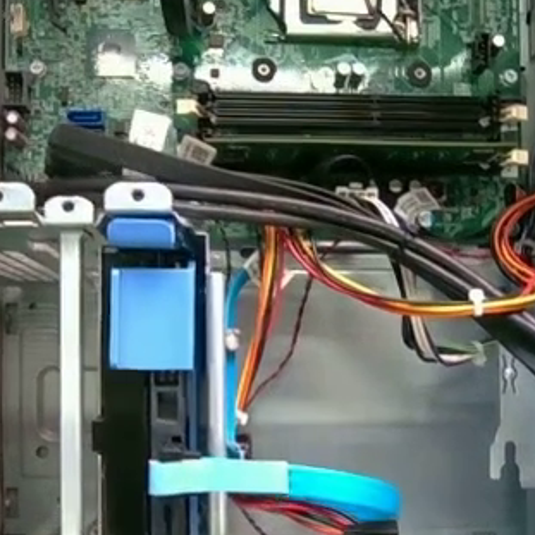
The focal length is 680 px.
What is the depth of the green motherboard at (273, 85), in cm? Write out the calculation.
Actual size ≈ 24.2 cm
Opposite edges: (9, 85), (522, 85)
Size in the image = 522 - 9 = 513 px
Depth = focal length * actual size / size in the image = 680 * 24.2 / 513 = 32.1 cm
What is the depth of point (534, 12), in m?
0.333
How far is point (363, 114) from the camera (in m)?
0.314
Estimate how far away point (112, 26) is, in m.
0.319
